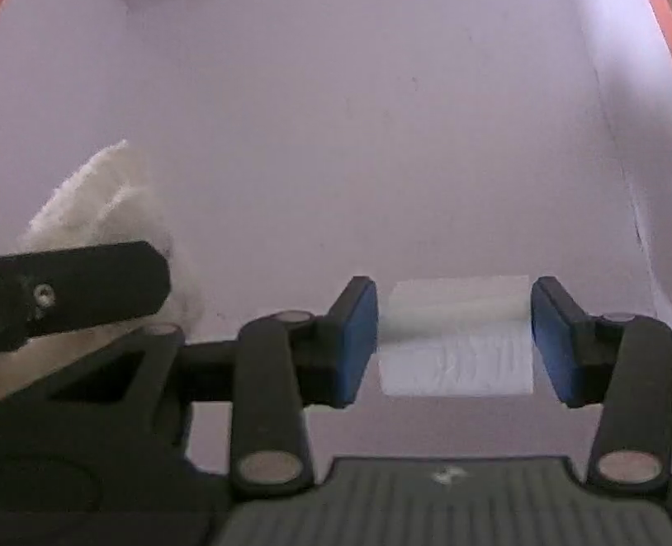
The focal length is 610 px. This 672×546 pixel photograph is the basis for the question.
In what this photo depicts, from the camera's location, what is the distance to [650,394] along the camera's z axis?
69 mm

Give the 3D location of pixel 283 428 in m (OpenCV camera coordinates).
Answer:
(-0.007, 0.019, 0.071)

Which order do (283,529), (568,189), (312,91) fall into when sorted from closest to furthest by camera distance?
(283,529) → (568,189) → (312,91)

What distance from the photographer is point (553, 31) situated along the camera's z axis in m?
0.295

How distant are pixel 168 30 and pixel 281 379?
34.8 centimetres

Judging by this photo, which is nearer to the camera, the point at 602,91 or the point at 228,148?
the point at 602,91

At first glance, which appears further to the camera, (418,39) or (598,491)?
(418,39)

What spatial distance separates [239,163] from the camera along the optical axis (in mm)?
332

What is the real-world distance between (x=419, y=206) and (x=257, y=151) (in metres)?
0.099

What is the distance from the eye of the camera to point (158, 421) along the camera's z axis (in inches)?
2.99

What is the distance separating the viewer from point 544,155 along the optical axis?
28.1 cm

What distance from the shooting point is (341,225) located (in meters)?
0.303

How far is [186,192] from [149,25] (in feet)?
0.423

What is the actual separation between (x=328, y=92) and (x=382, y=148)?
0.049m

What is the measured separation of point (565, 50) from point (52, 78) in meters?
0.289

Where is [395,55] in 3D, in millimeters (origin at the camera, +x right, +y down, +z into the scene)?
(31, -121, 321)

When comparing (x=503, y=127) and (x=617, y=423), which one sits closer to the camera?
(x=617, y=423)

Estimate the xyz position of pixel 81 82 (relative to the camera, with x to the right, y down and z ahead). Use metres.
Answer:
(-0.158, -0.105, 0.332)

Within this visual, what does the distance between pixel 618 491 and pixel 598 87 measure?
0.904 ft

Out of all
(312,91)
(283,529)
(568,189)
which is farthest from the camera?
(312,91)

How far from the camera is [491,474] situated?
59 mm

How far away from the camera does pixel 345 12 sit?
33.6 centimetres

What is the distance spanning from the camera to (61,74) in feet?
1.030
